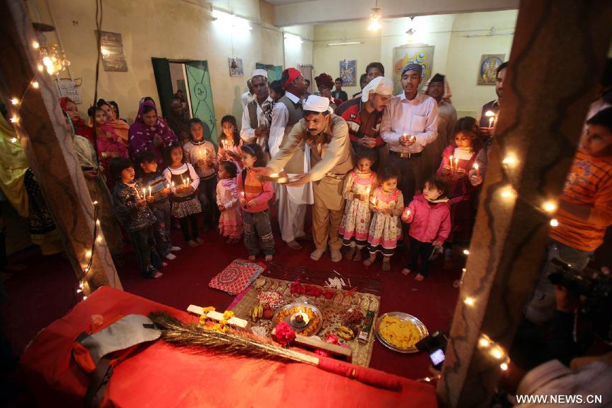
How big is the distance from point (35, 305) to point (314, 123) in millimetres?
3752

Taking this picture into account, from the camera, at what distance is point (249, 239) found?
4159 millimetres

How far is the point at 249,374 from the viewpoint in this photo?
160cm

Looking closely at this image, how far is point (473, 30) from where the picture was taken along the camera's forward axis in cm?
1039

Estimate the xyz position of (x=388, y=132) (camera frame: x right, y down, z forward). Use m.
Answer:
(1.11, -0.96, 3.96)

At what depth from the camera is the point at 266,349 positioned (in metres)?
1.74

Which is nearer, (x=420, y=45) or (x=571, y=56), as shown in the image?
(x=571, y=56)

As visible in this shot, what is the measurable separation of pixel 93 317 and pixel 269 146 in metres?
3.23

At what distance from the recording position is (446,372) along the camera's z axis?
156 centimetres

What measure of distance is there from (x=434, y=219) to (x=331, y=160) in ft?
4.93

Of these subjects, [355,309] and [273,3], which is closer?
[355,309]

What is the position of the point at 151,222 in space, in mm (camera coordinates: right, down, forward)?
(-1895, 220, 3612)

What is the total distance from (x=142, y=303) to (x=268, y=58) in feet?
29.5

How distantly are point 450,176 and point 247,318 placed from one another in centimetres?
287

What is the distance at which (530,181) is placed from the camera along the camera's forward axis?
1.05 meters

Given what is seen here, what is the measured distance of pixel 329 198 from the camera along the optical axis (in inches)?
149

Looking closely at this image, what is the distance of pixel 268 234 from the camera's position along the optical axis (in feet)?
13.4

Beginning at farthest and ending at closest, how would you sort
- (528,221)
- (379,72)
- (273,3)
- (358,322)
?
1. (273,3)
2. (379,72)
3. (358,322)
4. (528,221)

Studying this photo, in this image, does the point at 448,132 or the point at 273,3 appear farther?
the point at 273,3

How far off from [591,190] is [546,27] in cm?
190

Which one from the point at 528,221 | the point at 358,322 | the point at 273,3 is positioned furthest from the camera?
the point at 273,3

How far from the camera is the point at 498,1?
715 centimetres

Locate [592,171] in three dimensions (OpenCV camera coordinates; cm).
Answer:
(207, -23, 212)
